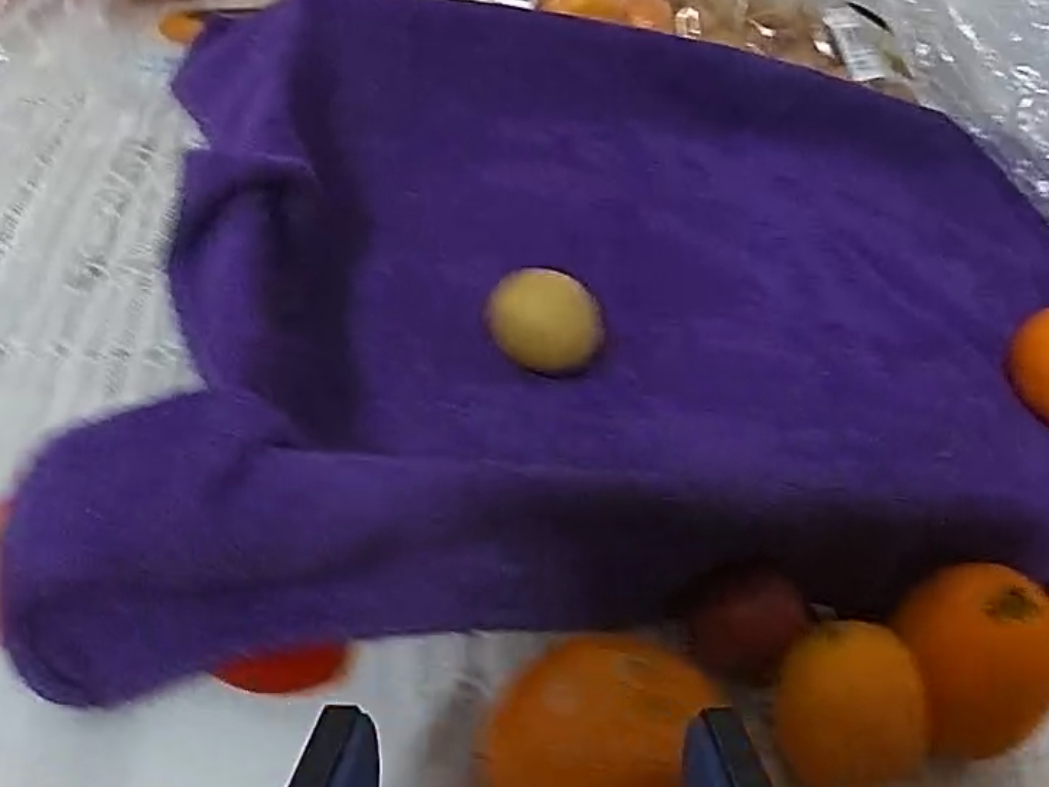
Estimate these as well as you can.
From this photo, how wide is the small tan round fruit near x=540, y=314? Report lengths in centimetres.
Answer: My estimate is 2.7cm.
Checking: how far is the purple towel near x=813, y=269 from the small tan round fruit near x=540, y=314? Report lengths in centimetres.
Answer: The distance is about 11.9cm.
